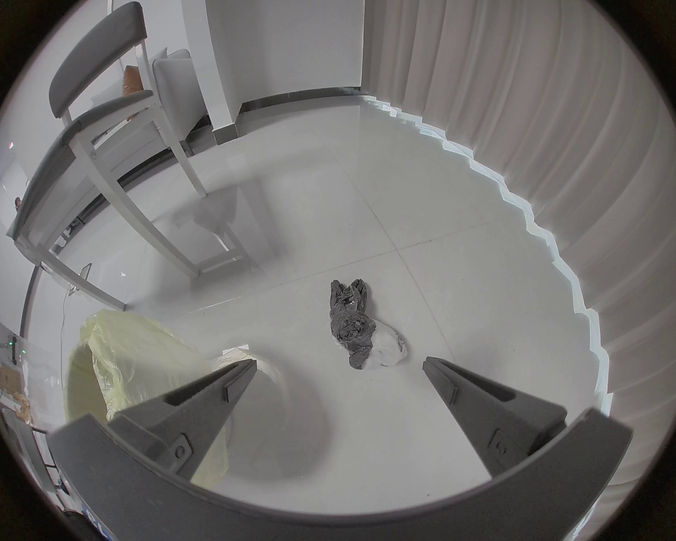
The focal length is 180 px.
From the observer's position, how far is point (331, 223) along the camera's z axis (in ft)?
1.61

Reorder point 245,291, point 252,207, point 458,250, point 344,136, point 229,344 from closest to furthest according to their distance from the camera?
point 229,344 < point 245,291 < point 458,250 < point 252,207 < point 344,136

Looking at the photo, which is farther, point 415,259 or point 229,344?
point 415,259

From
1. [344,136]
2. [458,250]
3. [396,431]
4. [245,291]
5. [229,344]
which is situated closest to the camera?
[396,431]

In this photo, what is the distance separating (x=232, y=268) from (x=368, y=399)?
427 millimetres

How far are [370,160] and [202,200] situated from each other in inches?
26.87

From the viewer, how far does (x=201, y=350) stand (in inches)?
12.91

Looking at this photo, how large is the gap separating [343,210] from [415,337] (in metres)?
0.38

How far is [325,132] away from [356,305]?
95.8cm

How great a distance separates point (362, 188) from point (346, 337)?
1.572 feet

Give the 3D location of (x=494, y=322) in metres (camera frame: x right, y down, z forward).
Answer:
(0.382, 0.123, 0.350)

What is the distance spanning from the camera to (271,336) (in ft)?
1.14

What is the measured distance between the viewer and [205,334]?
34.5cm

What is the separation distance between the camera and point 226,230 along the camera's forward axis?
0.49 metres

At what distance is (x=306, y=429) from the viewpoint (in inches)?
10.41

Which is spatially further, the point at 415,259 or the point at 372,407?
the point at 415,259

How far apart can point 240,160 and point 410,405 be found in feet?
3.48

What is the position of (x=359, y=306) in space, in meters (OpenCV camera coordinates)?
(0.040, 0.062, 0.323)

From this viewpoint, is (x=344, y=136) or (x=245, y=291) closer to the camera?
(x=245, y=291)

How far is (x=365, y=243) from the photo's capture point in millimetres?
459

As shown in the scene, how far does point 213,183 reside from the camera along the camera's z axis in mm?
623

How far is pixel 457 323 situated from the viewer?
355mm

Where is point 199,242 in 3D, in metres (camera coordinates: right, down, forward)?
(-0.423, -0.088, 0.471)
